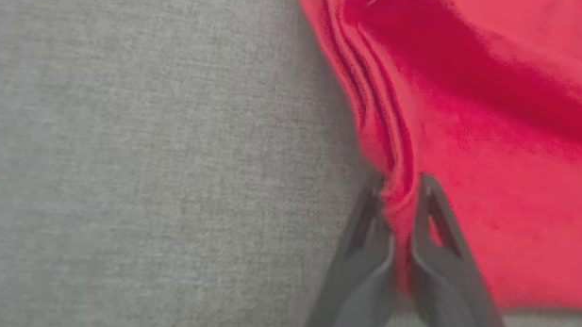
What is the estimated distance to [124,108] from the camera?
0.14 m

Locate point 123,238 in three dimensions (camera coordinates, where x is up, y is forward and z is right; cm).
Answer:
(-1.7, 12.3, -3.8)

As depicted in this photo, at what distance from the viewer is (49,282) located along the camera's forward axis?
118 mm

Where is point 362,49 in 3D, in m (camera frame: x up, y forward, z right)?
(0.033, 0.136, 0.020)

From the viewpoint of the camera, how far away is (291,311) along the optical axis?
4.65 inches

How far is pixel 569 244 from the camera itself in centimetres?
12.5

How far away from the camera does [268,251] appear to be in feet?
0.41

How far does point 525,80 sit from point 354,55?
5.5 centimetres

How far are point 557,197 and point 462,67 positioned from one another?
0.05 meters

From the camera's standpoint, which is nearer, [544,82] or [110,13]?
[544,82]

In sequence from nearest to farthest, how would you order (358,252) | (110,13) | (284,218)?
(358,252)
(284,218)
(110,13)

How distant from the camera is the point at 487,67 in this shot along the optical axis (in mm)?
136

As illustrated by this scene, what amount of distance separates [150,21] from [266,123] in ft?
0.17

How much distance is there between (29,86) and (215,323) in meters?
0.08

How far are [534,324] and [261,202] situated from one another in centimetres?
8.0

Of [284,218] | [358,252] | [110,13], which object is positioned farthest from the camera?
[110,13]

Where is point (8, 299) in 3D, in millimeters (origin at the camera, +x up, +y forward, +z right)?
(-28, 116, -58)

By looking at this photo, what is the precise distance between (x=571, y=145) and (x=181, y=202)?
0.12 meters

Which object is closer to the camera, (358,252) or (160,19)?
(358,252)

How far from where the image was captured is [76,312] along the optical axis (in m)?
0.12

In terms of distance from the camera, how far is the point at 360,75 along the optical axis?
130mm

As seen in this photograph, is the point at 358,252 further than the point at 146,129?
No

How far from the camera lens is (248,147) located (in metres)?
0.14
